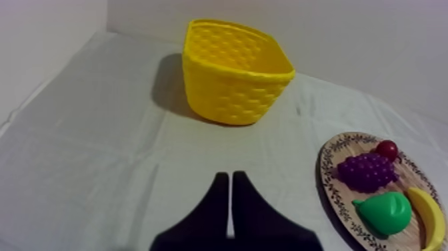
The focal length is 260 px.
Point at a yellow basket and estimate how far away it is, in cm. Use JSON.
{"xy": [223, 91], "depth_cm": 39.3}
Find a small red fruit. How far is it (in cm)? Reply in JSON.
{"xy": [386, 149], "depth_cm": 44.8}
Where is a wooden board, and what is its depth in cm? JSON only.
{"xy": [349, 144], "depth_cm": 48.3}
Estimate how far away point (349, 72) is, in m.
0.689
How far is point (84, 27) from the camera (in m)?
0.526
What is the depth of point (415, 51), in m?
0.618
